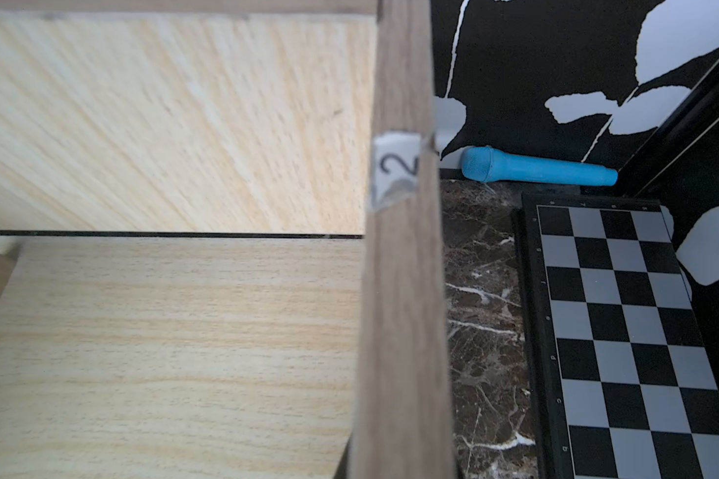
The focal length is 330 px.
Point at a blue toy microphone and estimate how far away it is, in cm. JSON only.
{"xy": [489, 164], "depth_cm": 46.4}
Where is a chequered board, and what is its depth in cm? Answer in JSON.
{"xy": [647, 445], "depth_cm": 31.7}
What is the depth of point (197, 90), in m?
0.087
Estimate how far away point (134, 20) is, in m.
0.074
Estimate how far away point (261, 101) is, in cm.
8.9
